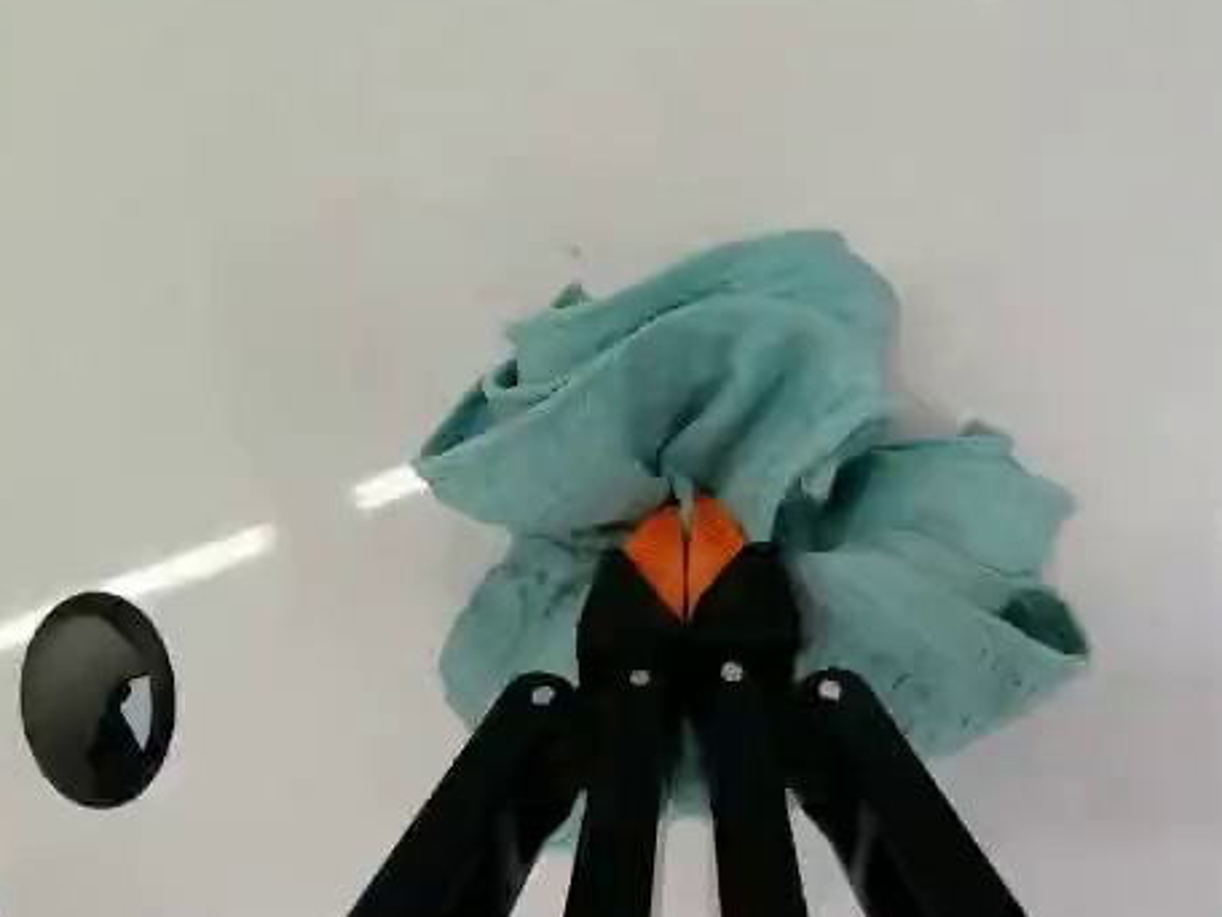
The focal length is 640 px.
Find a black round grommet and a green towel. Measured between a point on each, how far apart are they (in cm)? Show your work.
Black round grommet: at (95, 674), depth ≈ 25.4 cm
Green towel: at (724, 376), depth ≈ 16.9 cm
Offset across the image ≈ 27.4 cm
Depth offset = 25.4 - 16.9 = 8.5 cm
Straight-line distance = sqrt(offset across the image^2 + depth offset^2) = sqrt(27.4^2 + 8.5^2) = 28.7 cm
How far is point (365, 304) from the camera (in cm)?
24.7
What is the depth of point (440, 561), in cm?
23.2
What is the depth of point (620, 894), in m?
0.090
